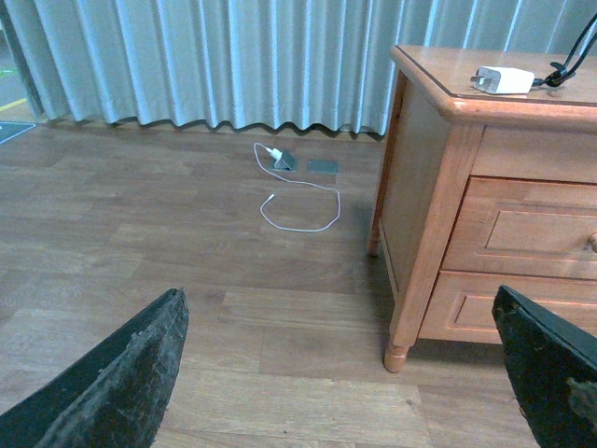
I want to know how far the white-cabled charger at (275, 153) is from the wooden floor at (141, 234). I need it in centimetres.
62.0 centimetres

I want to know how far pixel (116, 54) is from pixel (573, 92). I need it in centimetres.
169.4 centimetres

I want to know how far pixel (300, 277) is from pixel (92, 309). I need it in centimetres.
47.2 centimetres

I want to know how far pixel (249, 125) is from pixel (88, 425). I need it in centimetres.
176.8 centimetres

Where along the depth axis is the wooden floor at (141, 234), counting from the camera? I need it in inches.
40.7 inches

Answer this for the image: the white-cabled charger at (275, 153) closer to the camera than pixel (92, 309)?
no

